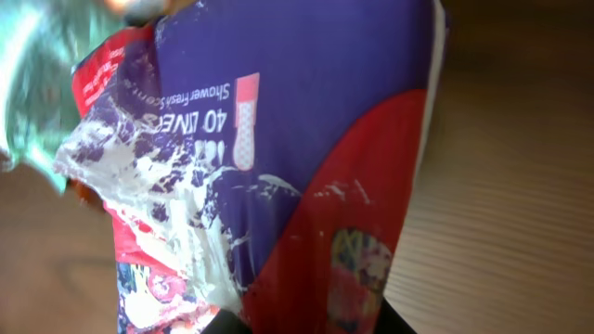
how far is the point at 567,144 from the point at 490,106 in real life
Answer:
35 mm.
I'd like the distance from the camera to the point at 475,184.
Answer:
146 mm.
depth from camera for the point at 78,259
Answer:
260 mm.
Compute the depth of the point at 484,163 in camera coordinates.
Answer:
143 mm.
how far is it the point at 475,184 to the point at 78,259
Answer:
308 mm.
Roughly how far is the point at 418,262 from the point at 446,240 in the actual scene?
Answer:
19 mm.
Say whether the point at 446,240 sits closer to the lens than the point at 567,144 does. Return a boolean.
Answer:
False
camera to the point at 490,106 longer than camera to the point at 418,262? Return a boolean.
Answer:
False
